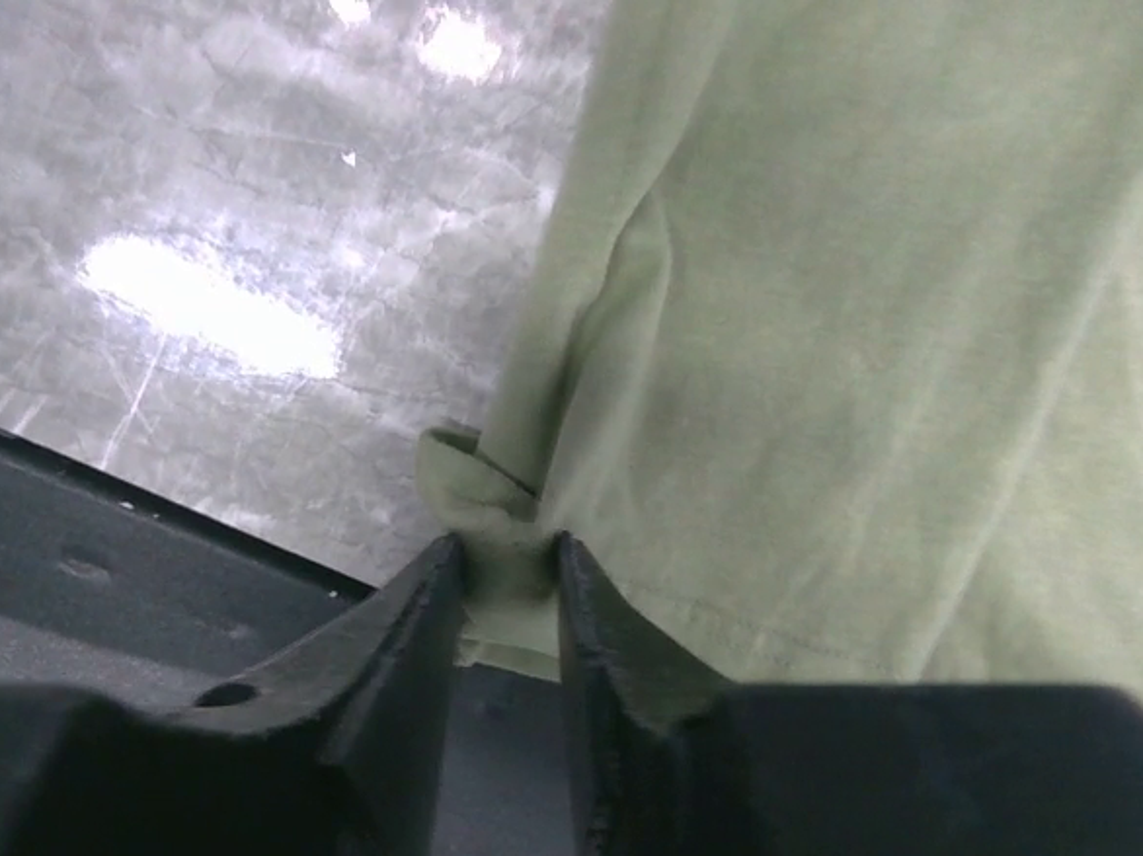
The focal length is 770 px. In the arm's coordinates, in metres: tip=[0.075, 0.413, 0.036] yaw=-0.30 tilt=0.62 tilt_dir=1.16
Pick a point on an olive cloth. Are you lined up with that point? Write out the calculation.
Olive cloth: at (820, 389)
Where the gripper would land if lowered vertically: (504, 528)
Offset right in the image ~ 0.071 m
Offset up in the image ~ 0.028 m
Image right, in the arm's axes = (cos(yaw), sin(yaw)) = (cos(-0.30), sin(-0.30)) = (0.955, -0.296)
Image up, in the arm's axes = (-sin(yaw), cos(yaw)) = (0.296, 0.955)
Move = offset right * image right + offset up * image up = 0.071 * (0.955, -0.296) + 0.028 * (0.296, 0.955) = (0.076, 0.006) m
Goal = tip + move = (0.075, 0.413) + (0.076, 0.006) = (0.151, 0.419) m
Length of the move = sqrt(0.076**2 + 0.006**2) = 0.076 m
Lined up (within 0.02 m)? 0.076 >= 0.02, so no
